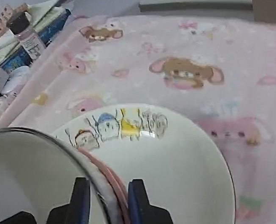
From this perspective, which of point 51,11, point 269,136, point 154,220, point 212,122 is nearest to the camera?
point 154,220

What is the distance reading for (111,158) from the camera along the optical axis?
0.824ft

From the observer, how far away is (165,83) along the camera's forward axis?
324 mm

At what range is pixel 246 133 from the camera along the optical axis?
0.799 feet

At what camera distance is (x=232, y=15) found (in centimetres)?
160.8

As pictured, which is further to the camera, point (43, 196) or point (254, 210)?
point (254, 210)

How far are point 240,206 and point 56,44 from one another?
403 millimetres

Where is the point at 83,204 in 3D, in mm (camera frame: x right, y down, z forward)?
(-21, 37, 97)

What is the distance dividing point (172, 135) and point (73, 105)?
178 mm

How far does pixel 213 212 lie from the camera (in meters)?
0.167

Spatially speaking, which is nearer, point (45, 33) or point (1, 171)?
point (1, 171)

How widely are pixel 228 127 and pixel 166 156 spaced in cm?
7.7

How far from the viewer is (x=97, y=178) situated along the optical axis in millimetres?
117

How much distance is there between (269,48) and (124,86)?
0.665 ft

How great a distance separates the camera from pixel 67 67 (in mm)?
397

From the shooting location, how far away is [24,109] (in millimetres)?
361

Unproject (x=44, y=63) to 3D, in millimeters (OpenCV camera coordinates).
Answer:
(-154, -83, 405)
